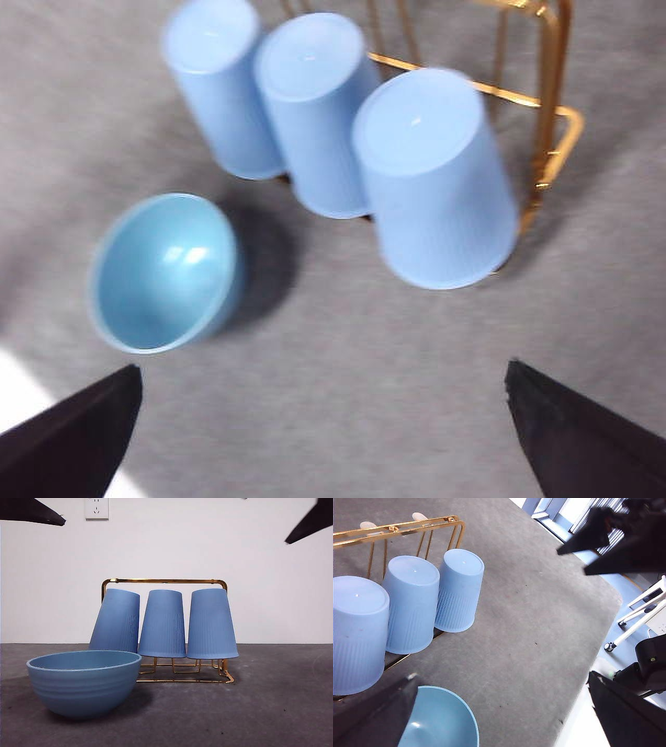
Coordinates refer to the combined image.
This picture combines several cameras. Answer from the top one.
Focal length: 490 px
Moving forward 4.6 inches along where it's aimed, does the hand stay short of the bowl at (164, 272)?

Yes.

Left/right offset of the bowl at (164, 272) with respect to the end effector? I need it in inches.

5.2 inches to the left or so.

